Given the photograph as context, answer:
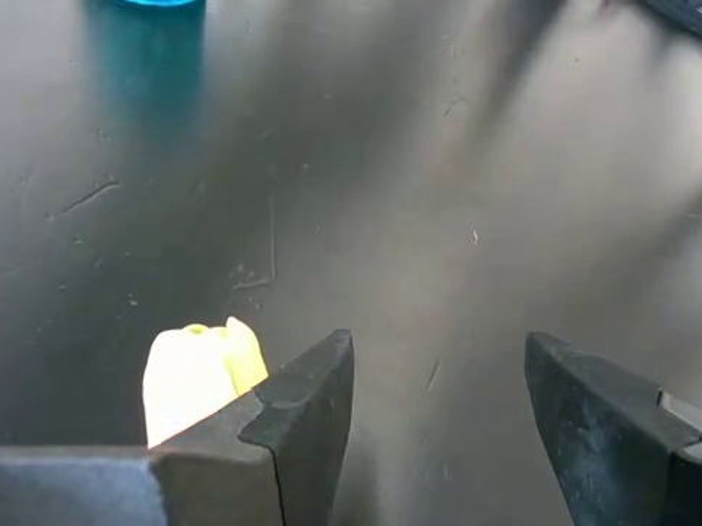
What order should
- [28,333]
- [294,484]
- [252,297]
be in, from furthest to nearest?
[252,297] > [28,333] > [294,484]

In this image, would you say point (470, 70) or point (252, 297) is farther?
point (470, 70)

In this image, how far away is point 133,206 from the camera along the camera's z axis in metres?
0.185

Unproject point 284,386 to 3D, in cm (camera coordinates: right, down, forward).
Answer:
(-1.0, 1.9, 7.6)

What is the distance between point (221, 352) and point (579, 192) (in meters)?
0.230

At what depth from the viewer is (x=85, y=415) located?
14.4 centimetres

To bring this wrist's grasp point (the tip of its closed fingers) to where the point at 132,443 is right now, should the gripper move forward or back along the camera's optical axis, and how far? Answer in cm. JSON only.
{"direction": "forward", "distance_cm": 3.5}

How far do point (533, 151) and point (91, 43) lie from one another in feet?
0.772

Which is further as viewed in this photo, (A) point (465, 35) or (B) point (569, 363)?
(A) point (465, 35)

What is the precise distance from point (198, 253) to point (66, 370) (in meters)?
0.056

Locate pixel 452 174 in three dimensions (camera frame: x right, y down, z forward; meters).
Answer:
(0.054, -0.047, 0.245)

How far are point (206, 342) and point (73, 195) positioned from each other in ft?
0.297

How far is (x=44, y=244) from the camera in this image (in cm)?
16.8

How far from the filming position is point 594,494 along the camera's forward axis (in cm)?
7.2

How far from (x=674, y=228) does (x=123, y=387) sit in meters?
0.308

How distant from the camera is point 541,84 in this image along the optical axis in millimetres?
326

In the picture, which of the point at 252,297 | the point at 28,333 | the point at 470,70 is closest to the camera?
the point at 28,333

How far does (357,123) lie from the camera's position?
246 millimetres

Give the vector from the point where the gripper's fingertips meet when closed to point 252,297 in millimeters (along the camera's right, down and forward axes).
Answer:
(-57, -7, 70)

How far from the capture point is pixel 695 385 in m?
0.213

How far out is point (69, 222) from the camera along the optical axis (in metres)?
0.175

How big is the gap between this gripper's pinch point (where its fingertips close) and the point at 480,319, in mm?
98

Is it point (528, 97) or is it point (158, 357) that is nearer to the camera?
point (158, 357)

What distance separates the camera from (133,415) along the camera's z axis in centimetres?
14.7

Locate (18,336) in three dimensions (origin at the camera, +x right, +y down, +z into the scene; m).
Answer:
(-0.099, 0.022, 0.151)

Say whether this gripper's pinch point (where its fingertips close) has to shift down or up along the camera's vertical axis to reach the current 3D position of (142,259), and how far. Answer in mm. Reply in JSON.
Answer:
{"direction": "up", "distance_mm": 21}

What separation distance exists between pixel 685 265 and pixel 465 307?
162 mm
